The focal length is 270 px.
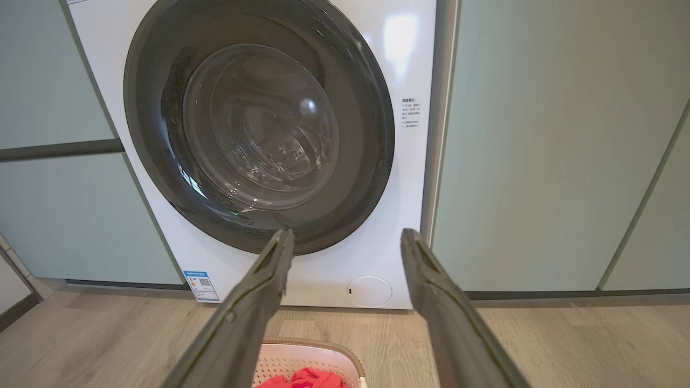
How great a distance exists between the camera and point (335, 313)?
709 mm

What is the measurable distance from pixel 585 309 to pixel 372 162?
714mm

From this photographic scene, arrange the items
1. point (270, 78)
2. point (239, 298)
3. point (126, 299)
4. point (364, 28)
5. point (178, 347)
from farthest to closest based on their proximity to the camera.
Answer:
1. point (126, 299)
2. point (178, 347)
3. point (270, 78)
4. point (364, 28)
5. point (239, 298)

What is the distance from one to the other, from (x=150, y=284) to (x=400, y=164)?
78.4 cm

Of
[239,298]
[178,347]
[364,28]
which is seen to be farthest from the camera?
[178,347]

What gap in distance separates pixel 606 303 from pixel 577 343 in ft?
0.617

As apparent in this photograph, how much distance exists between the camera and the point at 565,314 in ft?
2.143

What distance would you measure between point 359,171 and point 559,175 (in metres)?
0.389

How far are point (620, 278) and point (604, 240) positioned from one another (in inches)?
5.62

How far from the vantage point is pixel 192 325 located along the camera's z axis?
2.337 ft

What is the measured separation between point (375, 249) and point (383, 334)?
23.6 centimetres

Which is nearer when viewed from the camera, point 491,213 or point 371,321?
point 491,213

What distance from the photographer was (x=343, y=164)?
1.577ft

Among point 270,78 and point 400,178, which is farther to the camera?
point 400,178

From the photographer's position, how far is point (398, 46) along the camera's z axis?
1.346 feet

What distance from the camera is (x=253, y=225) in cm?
56.7

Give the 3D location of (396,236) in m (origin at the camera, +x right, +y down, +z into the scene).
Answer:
(0.116, 0.095, 0.570)

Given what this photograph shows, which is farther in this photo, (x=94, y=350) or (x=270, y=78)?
(x=94, y=350)

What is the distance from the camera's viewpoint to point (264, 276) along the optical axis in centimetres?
8.4

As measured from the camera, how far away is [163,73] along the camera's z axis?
0.436 m

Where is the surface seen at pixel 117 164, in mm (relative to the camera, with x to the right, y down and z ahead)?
(-486, -61, 561)

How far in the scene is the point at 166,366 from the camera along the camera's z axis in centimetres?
61.8

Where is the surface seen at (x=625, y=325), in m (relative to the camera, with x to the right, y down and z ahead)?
(0.693, 0.327, 0.607)
